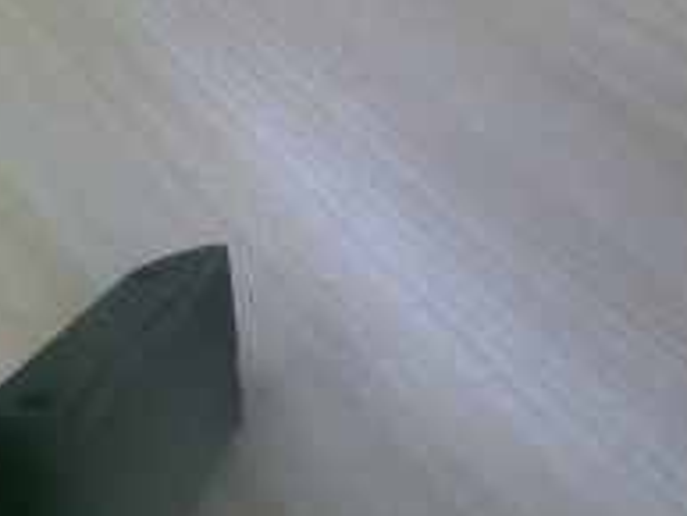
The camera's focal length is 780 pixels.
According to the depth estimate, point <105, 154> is 12.9 cm from the camera.
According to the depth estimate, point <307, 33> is 13.6 cm from the camera.
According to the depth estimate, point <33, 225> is 12.5 cm from the camera.
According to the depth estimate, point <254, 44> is 13.7 cm from the camera.
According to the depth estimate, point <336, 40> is 13.4 cm from the camera.
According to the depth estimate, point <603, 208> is 11.2 cm from the camera.
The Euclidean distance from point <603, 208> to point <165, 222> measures 6.6 cm.
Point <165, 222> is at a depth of 12.2 cm.
